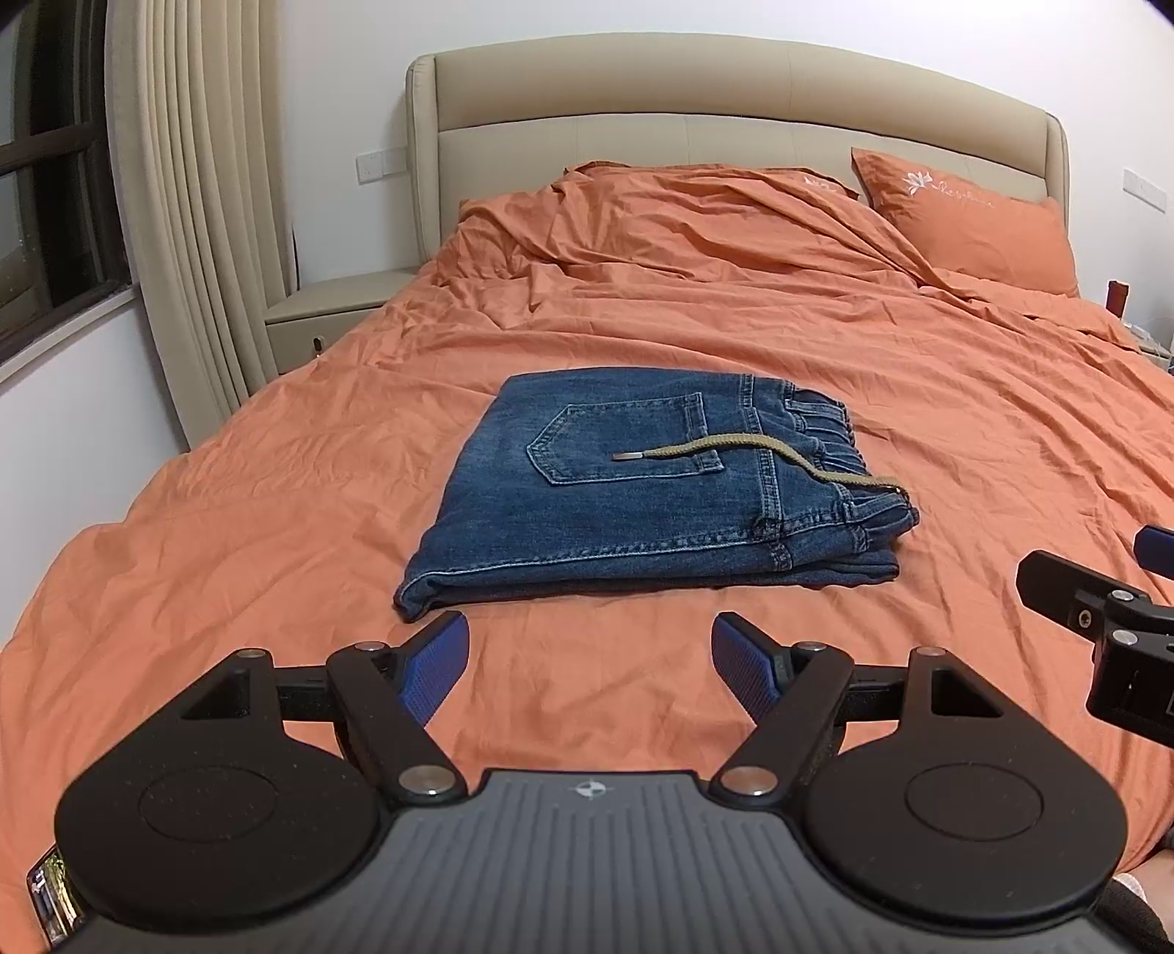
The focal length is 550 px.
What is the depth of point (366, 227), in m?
1.404
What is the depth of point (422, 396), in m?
0.521
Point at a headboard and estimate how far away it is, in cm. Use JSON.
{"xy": [499, 117], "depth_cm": 115.2}
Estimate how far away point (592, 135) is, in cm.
114.4
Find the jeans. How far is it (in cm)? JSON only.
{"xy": [540, 511], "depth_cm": 33.6}
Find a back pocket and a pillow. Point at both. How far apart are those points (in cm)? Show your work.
Back pocket: at (577, 445), depth ≈ 40.8 cm
Pillow: at (972, 230), depth ≈ 93.3 cm
Offset in the image plane ≈ 108.3 cm
Depth offset = 93.3 - 40.8 = 52.5 cm
Straight-line distance = sqrt(offset in the image plane^2 + depth offset^2) = sqrt(108.3^2 + 52.5^2) = 120.4 cm
